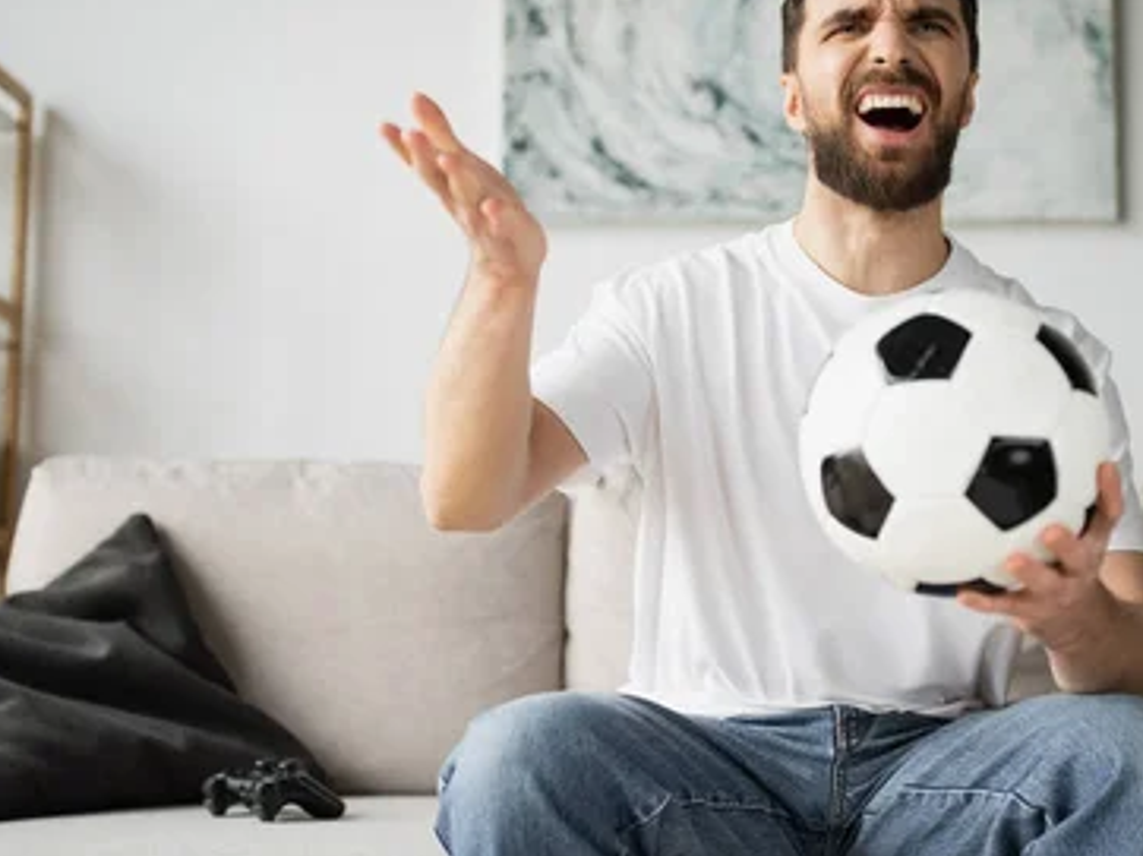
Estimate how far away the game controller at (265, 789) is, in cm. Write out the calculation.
Edge pixels: (201, 801), (341, 797)
True size ≈ 15.2 cm
Apparent size = √((341 - 201)² + (801 - 797)²) = 140 px
Focal length ≈ 1680 px
Depth = focal length · true size / apparent size = 1680 · 15.2 / 140 = 182.4 cm
